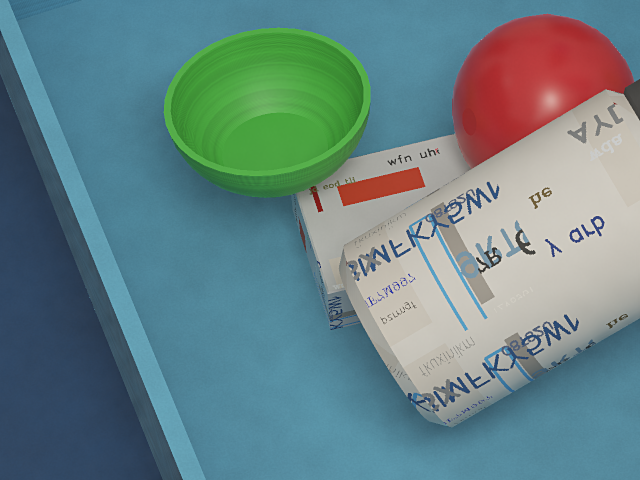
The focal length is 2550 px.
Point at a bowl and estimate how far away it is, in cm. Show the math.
Location: (268, 110)
Edges: (164, 113), (369, 113)
Size in pixels = 369 - 164 = 205 px
Actual size ≈ 8.8 cm
Depth = focal length · actual size / size in pixels = 2550 · 8.8 / 205 = 109.5 cm
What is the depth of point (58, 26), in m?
1.206
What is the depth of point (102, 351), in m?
1.102
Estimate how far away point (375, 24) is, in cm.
119.7
